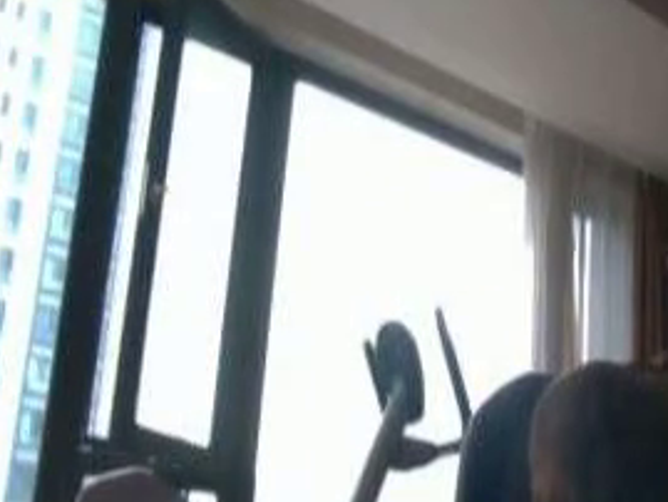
point (x=545, y=75) z-depth (meters):
3.28
point (x=512, y=254) depth estimate (meters):
3.87
more remote of point (x=597, y=259) and point (x=172, y=441):
point (x=597, y=259)
distance from camera to point (x=584, y=55) (meters):
3.11
point (x=93, y=242) distance to camera (meters):
3.22
